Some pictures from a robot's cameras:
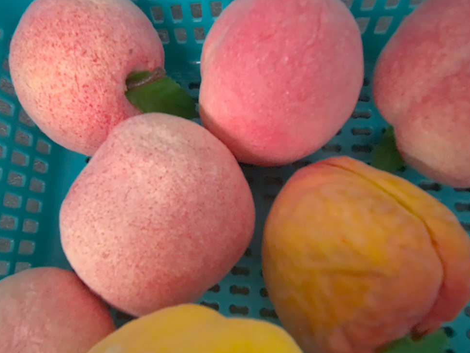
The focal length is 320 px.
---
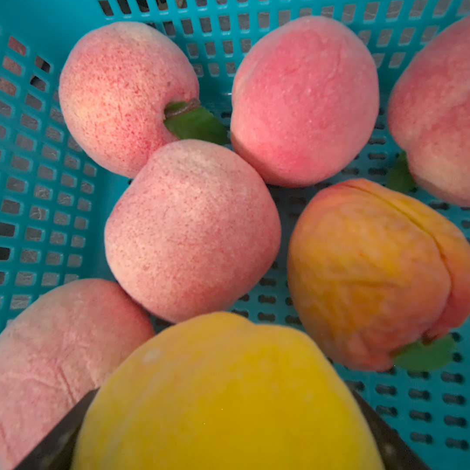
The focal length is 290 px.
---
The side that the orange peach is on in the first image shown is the right.
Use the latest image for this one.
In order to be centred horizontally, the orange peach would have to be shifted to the left.
